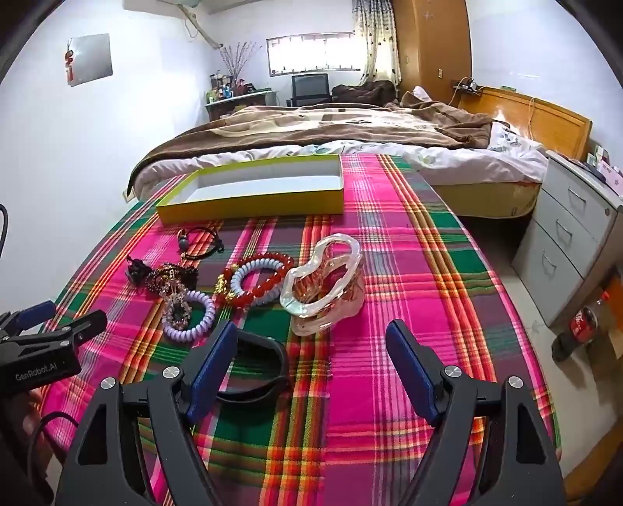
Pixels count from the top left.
Q: Say which is more distant from the camera: the point at (507, 299) or the point at (259, 152).
A: the point at (259, 152)
Q: Say which is more distant from the camera: the point at (203, 244) or the point at (189, 101).
A: the point at (189, 101)
Q: Say which is more distant from the camera: the point at (468, 340) or the point at (402, 113).
A: the point at (402, 113)
Q: If you stretched a string from the point at (468, 340) straight to the point at (233, 147), how long would it be (cm)? A rough figure will do.
A: 90 centimeters
